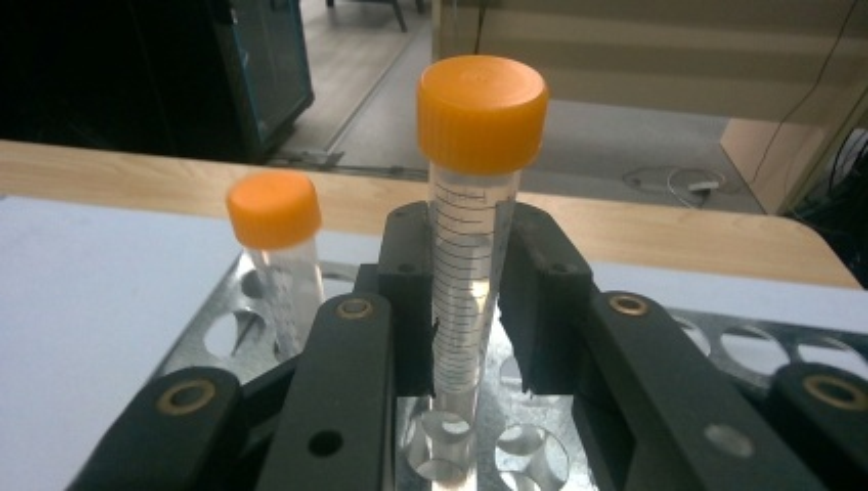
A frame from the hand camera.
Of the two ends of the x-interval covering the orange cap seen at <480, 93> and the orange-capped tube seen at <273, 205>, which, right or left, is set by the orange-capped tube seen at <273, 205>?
left
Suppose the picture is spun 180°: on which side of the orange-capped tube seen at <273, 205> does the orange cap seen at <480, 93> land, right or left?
left
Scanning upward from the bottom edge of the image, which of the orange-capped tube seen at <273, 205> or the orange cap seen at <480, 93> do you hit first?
the orange-capped tube
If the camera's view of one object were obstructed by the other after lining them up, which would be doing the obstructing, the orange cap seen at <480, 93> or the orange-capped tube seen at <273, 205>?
the orange cap
